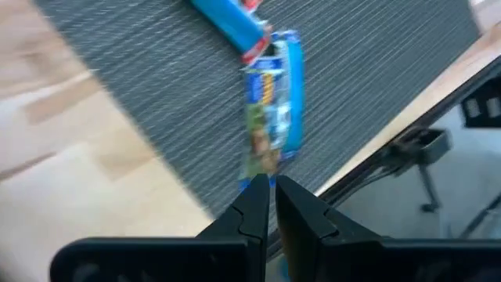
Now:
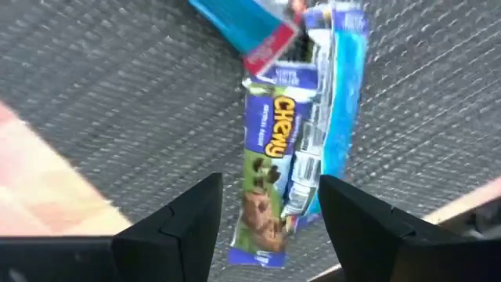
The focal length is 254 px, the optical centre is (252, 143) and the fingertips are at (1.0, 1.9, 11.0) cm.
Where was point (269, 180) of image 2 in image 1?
[263, 122]
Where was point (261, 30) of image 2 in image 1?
[251, 41]
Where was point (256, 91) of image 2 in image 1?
[250, 72]
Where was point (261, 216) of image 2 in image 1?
[262, 146]
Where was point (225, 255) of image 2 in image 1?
[238, 186]
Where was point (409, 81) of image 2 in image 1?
[325, 72]
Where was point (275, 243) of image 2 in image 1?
[271, 169]
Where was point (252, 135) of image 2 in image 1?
[250, 95]
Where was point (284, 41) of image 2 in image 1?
[263, 47]
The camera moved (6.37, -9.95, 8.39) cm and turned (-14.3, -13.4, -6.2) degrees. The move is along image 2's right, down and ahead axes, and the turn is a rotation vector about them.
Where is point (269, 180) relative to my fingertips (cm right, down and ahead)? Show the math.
Same point in image 1: (263, 122)
Lens distortion: small
Without the rotation = (263, 122) rotated by (14.3, 13.4, 6.2) degrees = (333, 58)
Parallax in y = 58 - 180 = -122 px
Pixels from centre = 58 - 143 = -85 px
Depth = (focal length × move down - pixels from centre × move ahead) / parallax = (254 × (-9.95) - (-85) × 8.39) / (-122) = (-2527.3 - (-713.15)) / (-122) = -1814.15 / (-122) = 14.9 cm
Right of the camera = (x - centre x) × depth / focal length = (269 - 252) × 14.9 / 254 = 1.0 cm
Down from the camera = (y - centre y) × depth / focal length = (180 - 143) × 14.9 / 254 = 2.2 cm
Offset = (right, down, depth) - fingertips = (1.0, 2.2, 14.9) - (1.0, 1.9, 11.0) = (0.0, 0.3, 3.9) cm
If I closed now, would that point be between the fingertips? no
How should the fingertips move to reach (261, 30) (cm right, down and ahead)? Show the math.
Same point in image 1: (251, 41)
Lens distortion: small
Without the rotation = (251, 41) rotated by (14.3, 13.4, 6.2) degrees = (333, -44)
Parallax in y = -44 - 30 = -74 px
Pixels from centre = -44 - 143 = -187 px
Depth = (focal length × move down - pixels from centre × move ahead) / parallax = (254 × (-9.95) - (-187) × 8.39) / (-74) = (-2527.3 - (-1568.93)) / (-74) = -958.37 / (-74) = 13.0 cm
Right of the camera = (x - centre x) × depth / focal length = (261 - 252) × 13.0 / 254 = 0.5 cm
Down from the camera = (y - centre y) × depth / focal length = (30 - 143) × 13.0 / 254 = -5.8 cm
Offset = (right, down, depth) - fingertips = (0.5, -5.8, 13.0) - (1.0, 1.9, 11.0) = (-0.5, -7.7, 2.0) cm
If I closed now, would that point be between the fingertips? no
